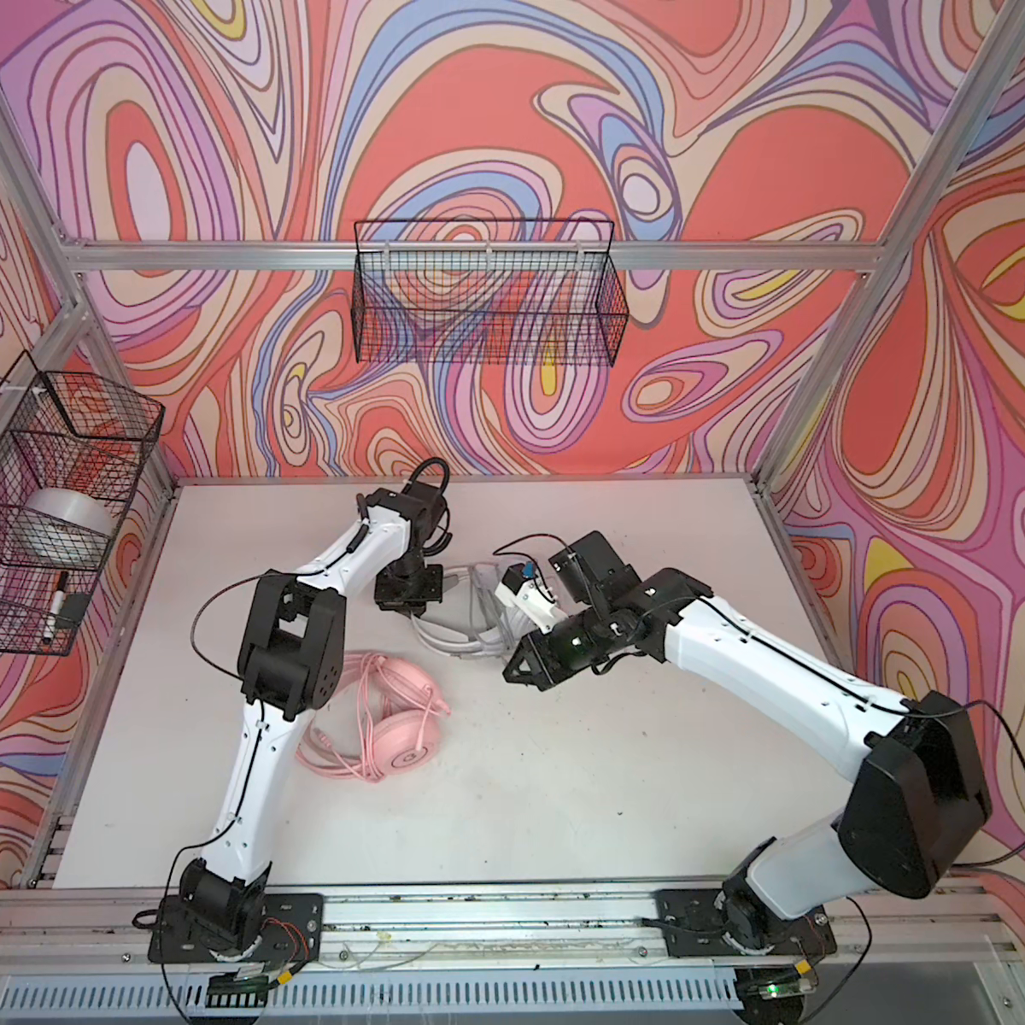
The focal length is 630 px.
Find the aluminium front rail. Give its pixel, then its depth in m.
(932, 923), 0.767 m
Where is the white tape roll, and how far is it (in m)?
(55, 526), 0.710 m
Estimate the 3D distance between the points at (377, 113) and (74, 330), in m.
0.53
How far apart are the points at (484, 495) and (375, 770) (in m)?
0.62
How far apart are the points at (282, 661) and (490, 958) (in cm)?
43.8
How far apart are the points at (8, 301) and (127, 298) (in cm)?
18.9
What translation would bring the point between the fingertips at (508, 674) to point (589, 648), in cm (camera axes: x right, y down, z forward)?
7.8, -5.2, -11.1
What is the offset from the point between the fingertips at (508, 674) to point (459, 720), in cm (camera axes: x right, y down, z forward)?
-6.0, 9.3, 11.8
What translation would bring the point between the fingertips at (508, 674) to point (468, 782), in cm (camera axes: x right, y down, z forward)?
-4.9, 16.0, 5.3
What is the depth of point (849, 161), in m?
0.85
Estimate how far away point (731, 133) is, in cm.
84.2
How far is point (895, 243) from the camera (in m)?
0.91
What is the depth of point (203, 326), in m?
1.03
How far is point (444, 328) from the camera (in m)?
1.05
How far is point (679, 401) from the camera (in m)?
1.17
